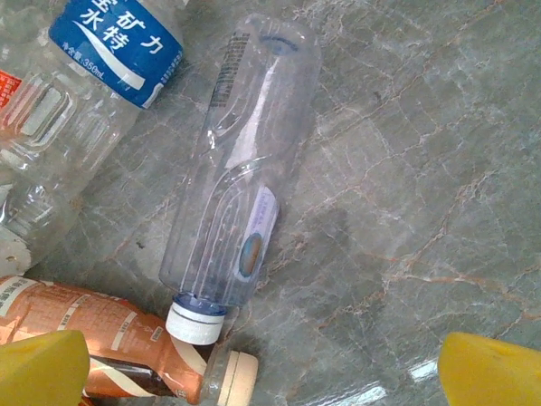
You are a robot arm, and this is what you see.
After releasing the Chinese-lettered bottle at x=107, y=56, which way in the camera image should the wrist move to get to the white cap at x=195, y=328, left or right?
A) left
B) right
B)
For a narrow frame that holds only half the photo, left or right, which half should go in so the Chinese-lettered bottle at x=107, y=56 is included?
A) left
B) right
A)
